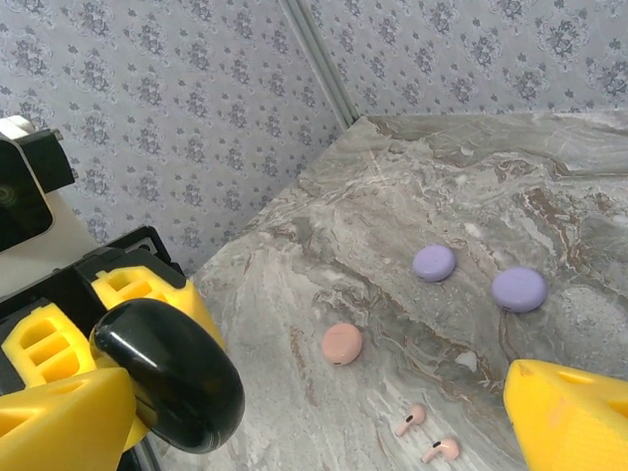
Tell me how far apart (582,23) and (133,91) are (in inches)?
27.03

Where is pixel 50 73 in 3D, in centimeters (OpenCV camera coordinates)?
(-41.3, -25.4, 60.3)

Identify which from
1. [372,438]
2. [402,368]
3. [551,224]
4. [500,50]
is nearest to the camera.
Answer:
[372,438]

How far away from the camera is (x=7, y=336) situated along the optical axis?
0.433 ft

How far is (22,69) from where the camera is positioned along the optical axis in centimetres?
58.2

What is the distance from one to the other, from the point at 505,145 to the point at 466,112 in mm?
170

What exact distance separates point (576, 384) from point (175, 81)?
2.546 ft

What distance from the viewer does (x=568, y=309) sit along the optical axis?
0.358 m

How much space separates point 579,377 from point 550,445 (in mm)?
15

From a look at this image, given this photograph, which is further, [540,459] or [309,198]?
[309,198]

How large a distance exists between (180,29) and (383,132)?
428 mm

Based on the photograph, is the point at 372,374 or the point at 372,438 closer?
the point at 372,438

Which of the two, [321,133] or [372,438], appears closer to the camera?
[372,438]

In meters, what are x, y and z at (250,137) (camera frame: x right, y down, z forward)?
(-0.136, -0.208, 0.829)

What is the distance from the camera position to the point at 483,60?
2.041 feet

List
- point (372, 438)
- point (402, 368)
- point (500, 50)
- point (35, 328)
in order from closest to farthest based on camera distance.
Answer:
point (35, 328) → point (372, 438) → point (402, 368) → point (500, 50)

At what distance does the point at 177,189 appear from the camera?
2.492ft

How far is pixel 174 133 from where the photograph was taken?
733 mm

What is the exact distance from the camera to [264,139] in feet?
2.788

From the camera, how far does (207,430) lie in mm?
98

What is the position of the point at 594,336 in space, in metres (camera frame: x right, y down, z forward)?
(0.242, 0.087, 0.331)

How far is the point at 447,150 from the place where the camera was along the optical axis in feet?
2.094

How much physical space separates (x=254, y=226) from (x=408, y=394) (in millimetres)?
478
